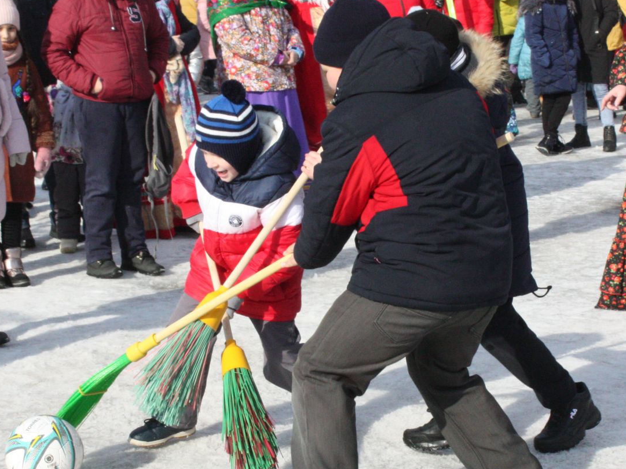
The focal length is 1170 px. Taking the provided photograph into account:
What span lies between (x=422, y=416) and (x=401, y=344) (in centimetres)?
139

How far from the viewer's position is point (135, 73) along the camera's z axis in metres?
6.83

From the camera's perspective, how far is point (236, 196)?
4145mm

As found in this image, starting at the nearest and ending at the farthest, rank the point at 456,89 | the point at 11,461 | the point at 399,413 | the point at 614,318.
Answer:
the point at 456,89 < the point at 11,461 < the point at 399,413 < the point at 614,318

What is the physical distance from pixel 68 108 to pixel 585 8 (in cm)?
596

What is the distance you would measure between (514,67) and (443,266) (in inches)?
370

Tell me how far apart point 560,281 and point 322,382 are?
357 centimetres

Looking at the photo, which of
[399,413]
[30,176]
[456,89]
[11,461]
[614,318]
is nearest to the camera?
[456,89]

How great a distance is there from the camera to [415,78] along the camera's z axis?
10.5ft

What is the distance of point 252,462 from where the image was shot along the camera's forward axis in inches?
149

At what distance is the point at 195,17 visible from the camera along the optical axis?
1336 cm

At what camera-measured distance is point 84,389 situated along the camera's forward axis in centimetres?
411

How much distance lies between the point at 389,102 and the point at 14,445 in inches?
71.0

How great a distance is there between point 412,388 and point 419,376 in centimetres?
137

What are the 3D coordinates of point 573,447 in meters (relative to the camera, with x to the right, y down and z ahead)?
(0.95, 0.78, 4.21)

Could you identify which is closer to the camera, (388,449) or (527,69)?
(388,449)

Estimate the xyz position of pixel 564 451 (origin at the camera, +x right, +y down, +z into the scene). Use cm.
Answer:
(91, 79, 418)

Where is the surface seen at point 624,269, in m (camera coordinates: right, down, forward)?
(1.60, 0.18, 5.95)

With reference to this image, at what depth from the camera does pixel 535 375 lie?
4128 mm

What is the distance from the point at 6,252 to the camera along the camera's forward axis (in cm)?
701

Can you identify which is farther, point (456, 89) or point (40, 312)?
point (40, 312)

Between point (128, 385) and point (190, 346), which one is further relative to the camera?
point (128, 385)

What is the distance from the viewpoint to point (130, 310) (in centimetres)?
634
